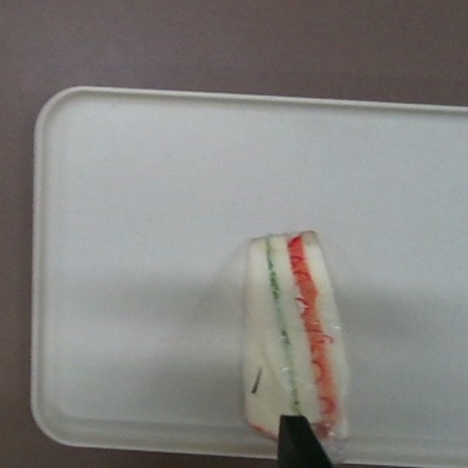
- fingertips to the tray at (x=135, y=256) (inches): 9.4
